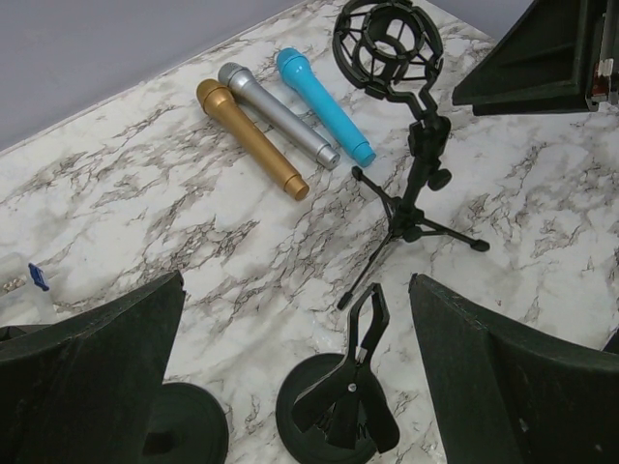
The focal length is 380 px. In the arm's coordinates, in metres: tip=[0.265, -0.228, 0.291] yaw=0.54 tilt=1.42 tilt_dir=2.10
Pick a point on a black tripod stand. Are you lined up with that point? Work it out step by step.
Black tripod stand: at (424, 159)
Going straight down, the gripper lands at: (302, 393)
Offset right in the image ≈ 0.103 m
Offset up in the image ≈ 0.161 m
Image right, in the arm's axes = (cos(yaw), sin(yaw)) = (cos(0.54), sin(0.54)) = (0.858, 0.514)
Image up, in the arm's axes = (-sin(yaw), cos(yaw)) = (-0.514, 0.858)
Move = offset right × image right + offset up × image up = 0.103 × (0.858, 0.514) + 0.161 × (-0.514, 0.858) = (0.006, 0.191) m
New position = tip + move = (0.265, -0.228) + (0.006, 0.191) = (0.271, -0.037) m
Distance to move = √(0.006² + 0.191²) = 0.191 m
Lined up (within 0.02 m)? 0.191 ≥ 0.02, so no
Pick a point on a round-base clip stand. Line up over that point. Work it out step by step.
Round-base clip stand: at (353, 388)
Going straight down, the gripper lands at: (302, 393)
Offset right in the image ≈ 0.026 m
Offset up in the image ≈ -0.030 m
Image right, in the arm's axes = (cos(yaw), sin(yaw)) = (cos(0.54), sin(0.54)) = (0.858, 0.514)
Image up, in the arm's axes = (-sin(yaw), cos(yaw)) = (-0.514, 0.858)
Move = offset right × image right + offset up × image up = 0.026 × (0.858, 0.514) + (-0.030) × (-0.514, 0.858) = (0.038, -0.012) m
New position = tip + move = (0.265, -0.228) + (0.038, -0.012) = (0.303, -0.240) m
Distance to move = √(0.038² + (-0.012)²) = 0.040 m
Already lined up (within 0.02 m)? 0.040 ≥ 0.02, so no
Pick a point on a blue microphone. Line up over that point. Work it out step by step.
Blue microphone: at (324, 106)
Going straight down, the gripper lands at: (302, 393)
Offset right in the image ≈ 0.030 m
Offset up in the image ≈ 0.381 m
Image right, in the arm's axes = (cos(yaw), sin(yaw)) = (cos(0.54), sin(0.54)) = (0.858, 0.514)
Image up, in the arm's axes = (-sin(yaw), cos(yaw)) = (-0.514, 0.858)
Move = offset right × image right + offset up × image up = 0.030 × (0.858, 0.514) + 0.381 × (-0.514, 0.858) = (-0.170, 0.342) m
New position = tip + move = (0.265, -0.228) + (-0.170, 0.342) = (0.095, 0.114) m
Distance to move = √((-0.170)² + 0.342²) = 0.382 m
Already lined up (within 0.02 m)? 0.382 ≥ 0.02, so no
